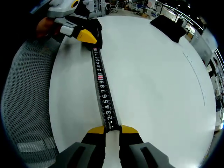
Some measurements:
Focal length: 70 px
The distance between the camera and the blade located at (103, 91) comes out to 12.9 centimeters.
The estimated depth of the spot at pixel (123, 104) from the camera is 13.9 centimeters.
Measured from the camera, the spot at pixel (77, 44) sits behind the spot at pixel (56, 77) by 3.8 centimeters.
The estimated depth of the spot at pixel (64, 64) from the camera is 16.8 centimeters.
